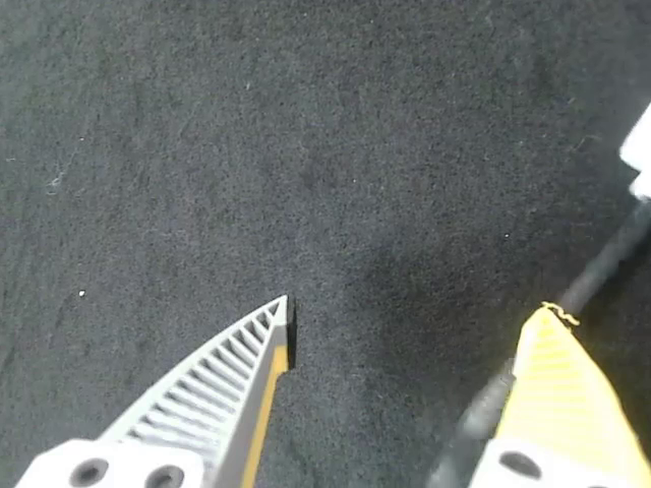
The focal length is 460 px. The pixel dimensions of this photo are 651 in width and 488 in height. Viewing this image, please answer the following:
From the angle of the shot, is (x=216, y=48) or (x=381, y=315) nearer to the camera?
(x=381, y=315)

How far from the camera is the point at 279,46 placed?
0.168m

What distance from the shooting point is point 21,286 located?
195mm

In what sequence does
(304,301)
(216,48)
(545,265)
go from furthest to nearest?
1. (216,48)
2. (304,301)
3. (545,265)

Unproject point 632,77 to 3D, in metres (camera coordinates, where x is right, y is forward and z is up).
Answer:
(0.089, 0.130, 0.045)

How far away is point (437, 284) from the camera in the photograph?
141mm

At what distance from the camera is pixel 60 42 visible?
205 mm

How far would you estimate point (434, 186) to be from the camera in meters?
0.144

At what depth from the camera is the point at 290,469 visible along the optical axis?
14.9 cm

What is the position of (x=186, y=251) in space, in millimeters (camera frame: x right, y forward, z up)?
(-47, 171, -5)

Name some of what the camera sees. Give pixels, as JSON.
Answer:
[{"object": "black cable", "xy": [600, 268]}]

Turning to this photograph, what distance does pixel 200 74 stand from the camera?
0.178 metres

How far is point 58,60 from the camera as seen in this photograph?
20.4 centimetres

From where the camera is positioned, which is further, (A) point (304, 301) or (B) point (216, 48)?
(B) point (216, 48)

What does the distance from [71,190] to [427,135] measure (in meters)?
0.144

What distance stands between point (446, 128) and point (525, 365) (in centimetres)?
7.6

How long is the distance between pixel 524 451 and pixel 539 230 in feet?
0.254

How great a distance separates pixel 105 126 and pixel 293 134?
84mm
